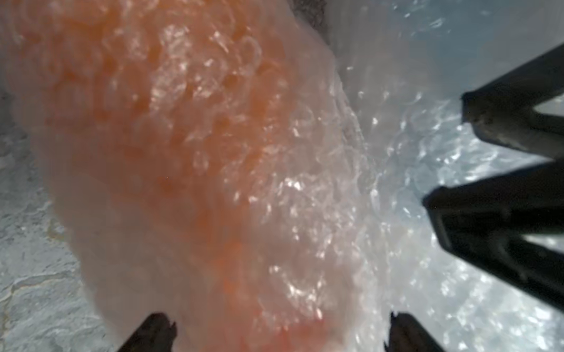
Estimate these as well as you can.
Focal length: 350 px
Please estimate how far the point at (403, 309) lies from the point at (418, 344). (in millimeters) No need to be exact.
151 mm

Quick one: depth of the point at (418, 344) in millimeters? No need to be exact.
84 mm

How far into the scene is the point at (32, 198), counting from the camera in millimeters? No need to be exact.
153 mm

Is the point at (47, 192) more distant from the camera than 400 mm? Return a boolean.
false

